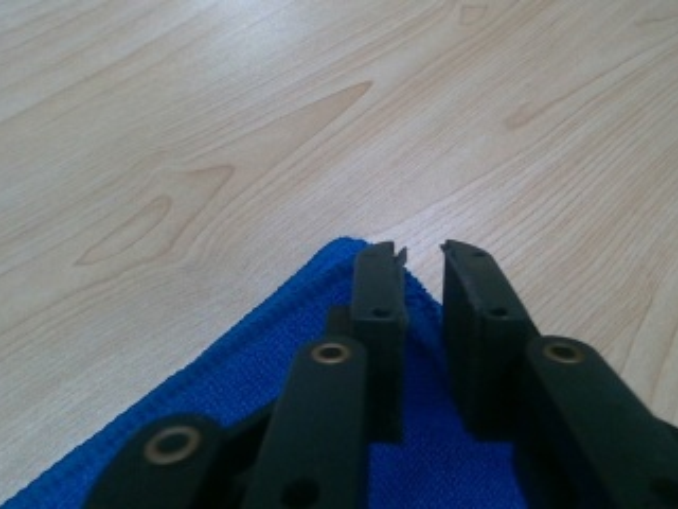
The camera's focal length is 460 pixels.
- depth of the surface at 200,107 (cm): 18.5
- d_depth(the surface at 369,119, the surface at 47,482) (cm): 6.8
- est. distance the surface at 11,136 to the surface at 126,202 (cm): 4.8
